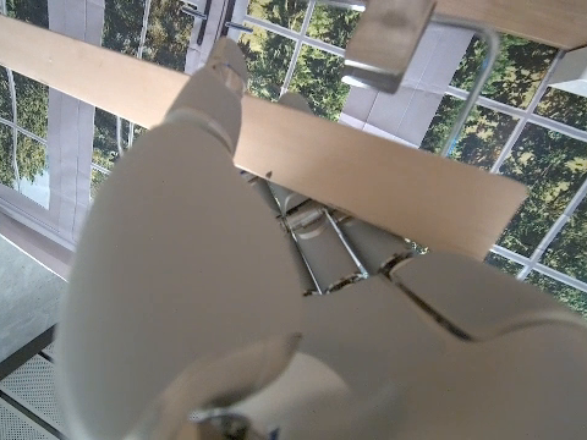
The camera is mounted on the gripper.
Depth of point (17, 256) from the viewer? Give it in metres. No need to be exact. Return JSON.
Answer: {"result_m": 0.98}
In terms of distance to the camera, which is greater: point (171, 36) or point (10, 422)? Return JSON.
Answer: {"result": "point (10, 422)"}
From the camera, how far is point (22, 191)? Give it in metres. No need to be exact. Return JSON.
Answer: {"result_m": 0.75}
